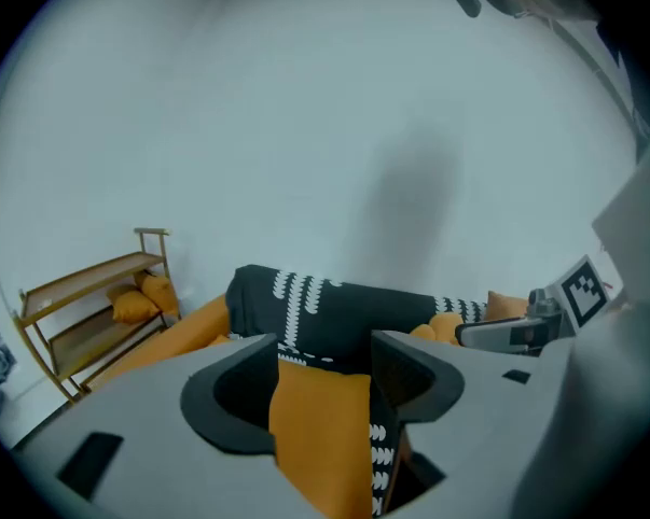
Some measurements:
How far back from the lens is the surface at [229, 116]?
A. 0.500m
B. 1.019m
A

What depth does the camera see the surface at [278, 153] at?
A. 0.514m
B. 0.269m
A

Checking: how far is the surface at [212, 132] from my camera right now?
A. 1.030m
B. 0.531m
B

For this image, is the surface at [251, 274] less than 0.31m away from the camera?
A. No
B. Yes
A

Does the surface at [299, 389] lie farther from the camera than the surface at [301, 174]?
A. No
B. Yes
A

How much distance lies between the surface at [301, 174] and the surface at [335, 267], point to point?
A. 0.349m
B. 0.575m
A

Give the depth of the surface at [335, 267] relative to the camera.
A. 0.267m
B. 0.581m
B

